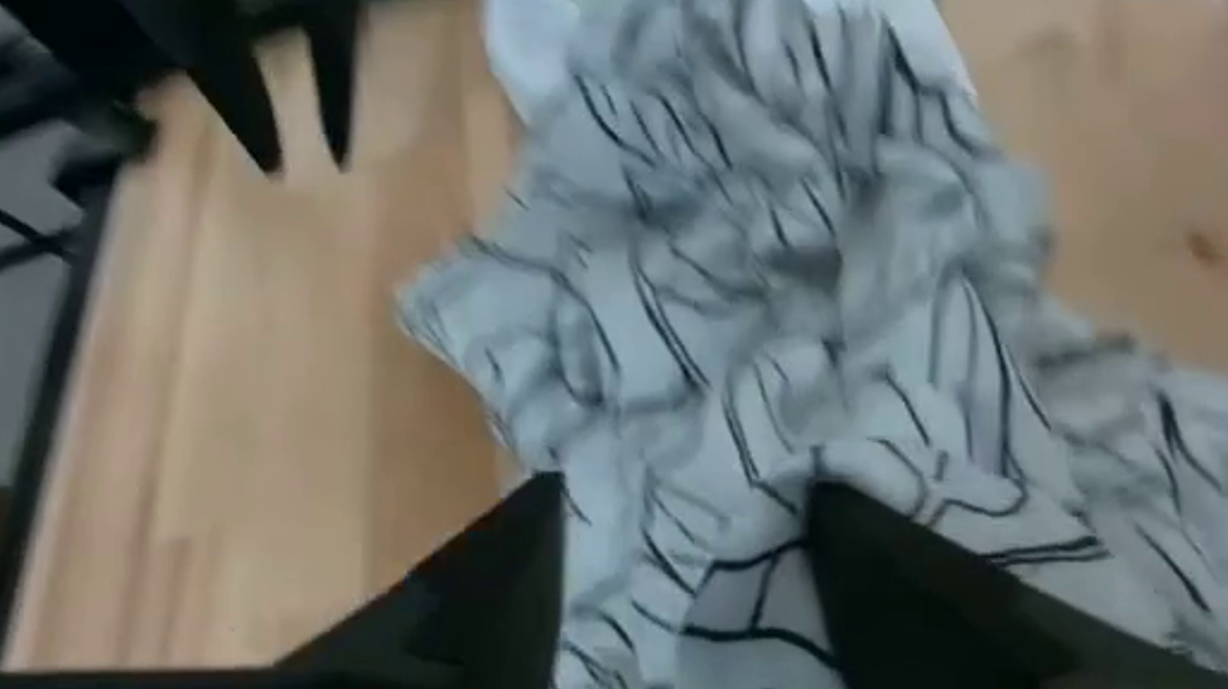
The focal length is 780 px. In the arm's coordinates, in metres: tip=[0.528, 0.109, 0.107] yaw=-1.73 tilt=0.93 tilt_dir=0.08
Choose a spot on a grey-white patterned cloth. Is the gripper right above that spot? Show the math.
Grey-white patterned cloth: pixel (743, 316)
Where the gripper would land: (785, 653)
Gap right in the image ≈ 0.003 m
Gap up in the image ≈ 0.070 m
Image right, in the arm's axes = (cos(yaw), sin(yaw)) = (cos(-1.73), sin(-1.73)) = (-0.159, -0.987)
Image up, in the arm's axes = (-sin(yaw), cos(yaw)) = (0.987, -0.159)
Move = gap right * image right + gap up * image up = 0.003 * (-0.159, -0.987) + 0.070 * (0.987, -0.159) = (0.069, -0.014) m
New position = tip + move = (0.528, 0.109) + (0.069, -0.014) = (0.597, 0.095) m
Length of the move = sqrt(0.069^2 + (-0.014)^2) = 0.070 m
Lined up (within 0.02 m)? 0.070 >= 0.02, so no
